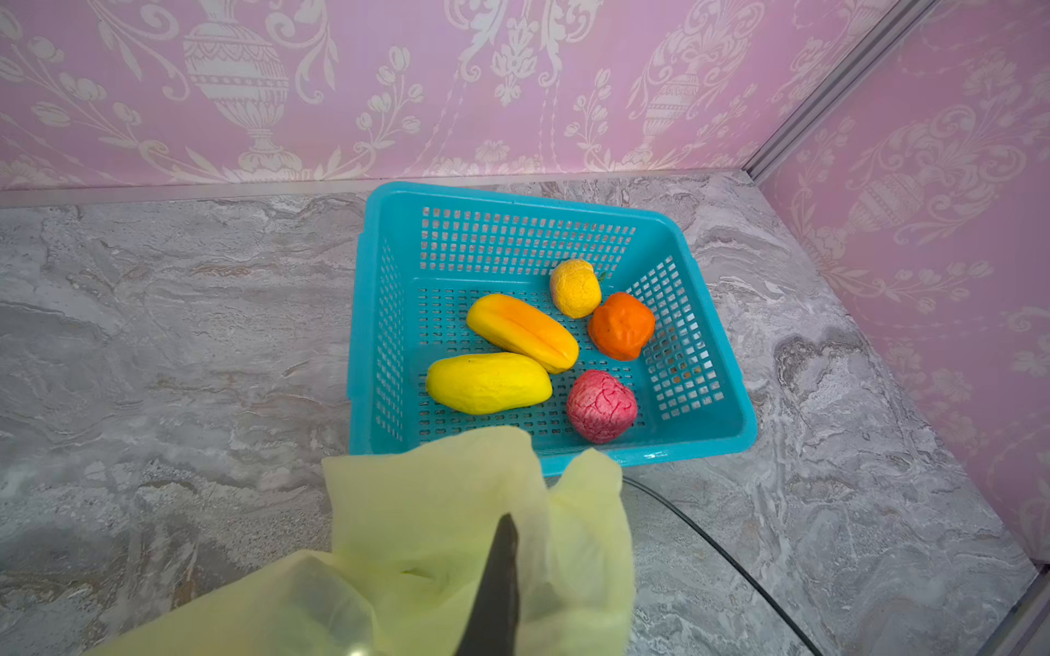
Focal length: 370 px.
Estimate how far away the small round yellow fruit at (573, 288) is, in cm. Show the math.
Physical size ~ 5.5 cm
Opposite edges: (552, 294), (598, 283)
Size in pixels = sqrt((598 - 552)**2 + (294 - 283)**2) = 47 px
Depth = focal length * physical size / size in pixels = 370 * 5.5 / 47 = 43.3 cm
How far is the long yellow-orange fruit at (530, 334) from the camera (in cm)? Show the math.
Physical size ~ 12.4 cm
Opposite edges: (473, 305), (577, 358)
Size in pixels = sqrt((577 - 473)**2 + (358 - 305)**2) = 117 px
Depth = focal length * physical size / size in pixels = 370 * 12.4 / 117 = 39.2 cm
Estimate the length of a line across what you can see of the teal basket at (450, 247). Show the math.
Physical size ~ 35.7 cm
Opposite edges: (353, 315), (734, 357)
Size in pixels = sqrt((734 - 353)**2 + (357 - 315)**2) = 383 px
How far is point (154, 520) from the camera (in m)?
0.281
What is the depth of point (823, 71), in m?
0.625
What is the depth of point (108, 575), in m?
0.261
